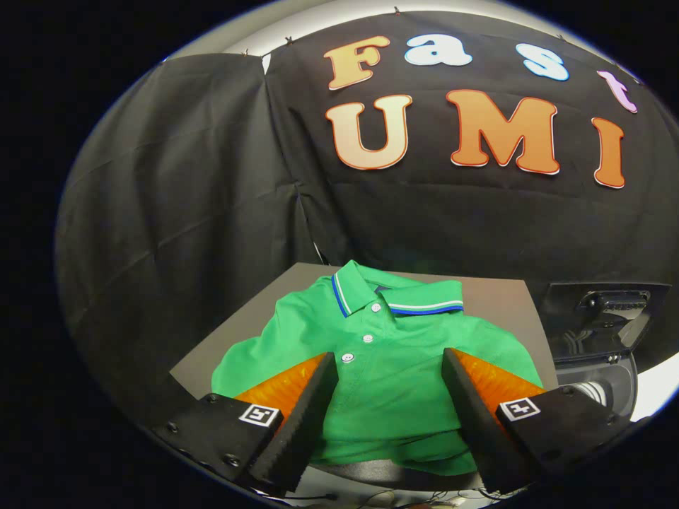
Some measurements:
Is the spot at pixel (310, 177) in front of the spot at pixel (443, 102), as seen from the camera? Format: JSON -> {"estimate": false}
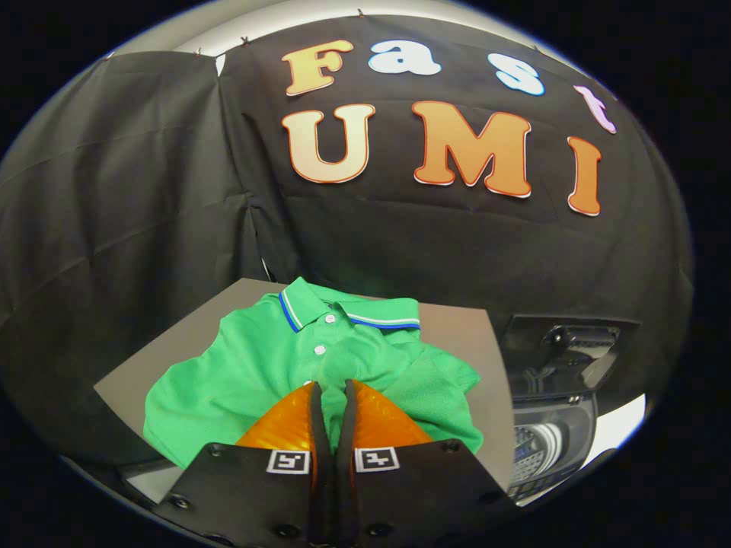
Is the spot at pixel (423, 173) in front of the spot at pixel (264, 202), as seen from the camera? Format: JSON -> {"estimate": true}
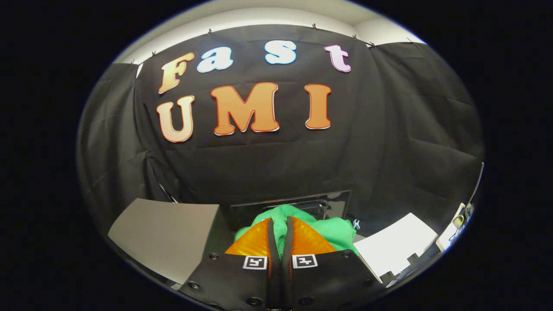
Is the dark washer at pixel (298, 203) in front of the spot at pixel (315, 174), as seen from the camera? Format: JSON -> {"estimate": true}
